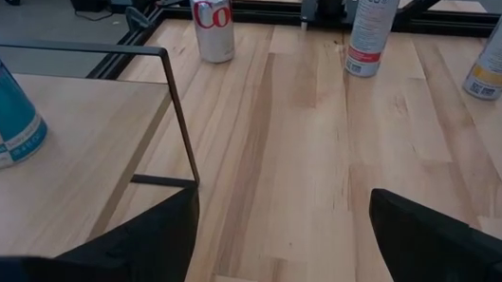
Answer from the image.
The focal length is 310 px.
sideways offset the blue-topped can at pixel (2,124) vs gripper
Measure in cm. Round it. Tell me briefly.
For the blue-topped can at pixel (2,124): 17 cm to the left.

distance from camera to the blue-topped can at pixel (2,124) in cm? Round it. Tell me briefly.
About 19 cm.

